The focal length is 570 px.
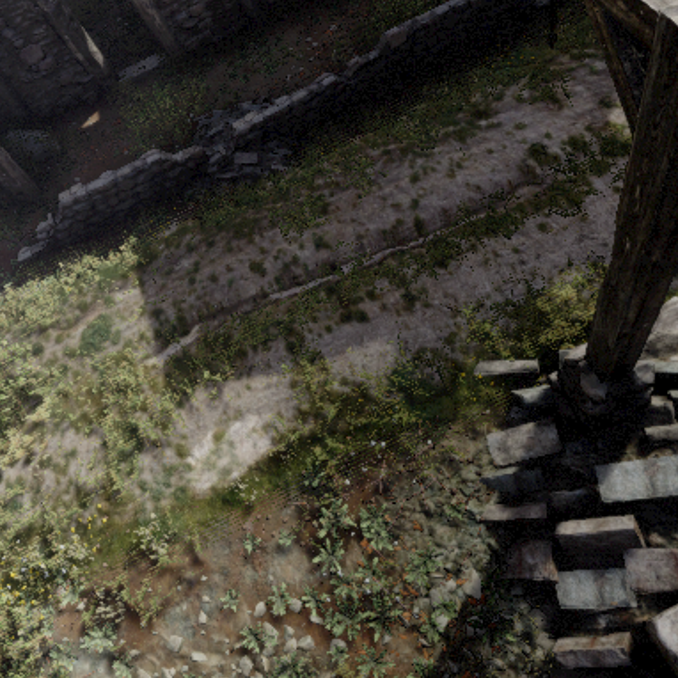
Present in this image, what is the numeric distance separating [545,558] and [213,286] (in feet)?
17.1

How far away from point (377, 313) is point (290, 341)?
1.18m

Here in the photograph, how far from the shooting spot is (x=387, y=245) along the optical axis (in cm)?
783

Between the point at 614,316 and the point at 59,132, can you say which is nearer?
the point at 614,316

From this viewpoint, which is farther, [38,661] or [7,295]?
[7,295]

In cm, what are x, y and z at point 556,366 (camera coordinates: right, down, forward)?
(238, 29, 669)

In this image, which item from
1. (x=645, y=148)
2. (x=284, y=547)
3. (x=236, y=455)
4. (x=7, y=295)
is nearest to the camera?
(x=645, y=148)

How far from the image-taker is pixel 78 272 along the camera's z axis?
28.1 ft

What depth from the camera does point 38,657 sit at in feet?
20.3

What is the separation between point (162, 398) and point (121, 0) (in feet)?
32.6

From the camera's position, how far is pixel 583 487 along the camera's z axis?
586 cm

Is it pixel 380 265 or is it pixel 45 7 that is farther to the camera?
pixel 45 7

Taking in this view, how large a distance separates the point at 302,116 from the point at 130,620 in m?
7.45

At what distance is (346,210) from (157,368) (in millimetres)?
3497

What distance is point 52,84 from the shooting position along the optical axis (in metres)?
10.2

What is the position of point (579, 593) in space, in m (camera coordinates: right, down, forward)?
(2.12, 2.28, 5.52)

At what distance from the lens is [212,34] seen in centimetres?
1066

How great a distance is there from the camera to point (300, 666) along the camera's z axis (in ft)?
19.0

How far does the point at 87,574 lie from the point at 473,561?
437 centimetres

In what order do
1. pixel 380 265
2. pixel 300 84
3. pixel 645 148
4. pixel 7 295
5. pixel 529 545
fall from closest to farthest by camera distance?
1. pixel 645 148
2. pixel 529 545
3. pixel 380 265
4. pixel 7 295
5. pixel 300 84

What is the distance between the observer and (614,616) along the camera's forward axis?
5.37 metres

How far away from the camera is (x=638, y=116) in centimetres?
289

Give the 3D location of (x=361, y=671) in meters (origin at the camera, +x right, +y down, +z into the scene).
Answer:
(0.17, 3.19, 5.68)
